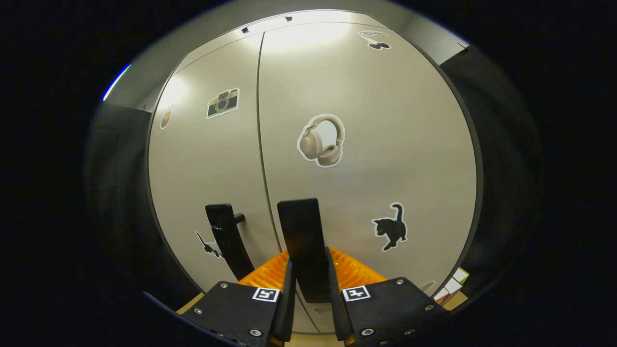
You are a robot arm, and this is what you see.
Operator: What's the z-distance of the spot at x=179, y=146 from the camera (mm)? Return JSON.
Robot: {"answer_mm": 163}
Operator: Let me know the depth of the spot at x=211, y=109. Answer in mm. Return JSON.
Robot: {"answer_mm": 155}
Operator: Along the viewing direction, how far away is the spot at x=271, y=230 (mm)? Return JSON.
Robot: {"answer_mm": 151}
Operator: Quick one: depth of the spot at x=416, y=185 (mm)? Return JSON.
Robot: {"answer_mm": 132}
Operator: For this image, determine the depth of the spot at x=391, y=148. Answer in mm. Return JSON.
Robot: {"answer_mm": 134}
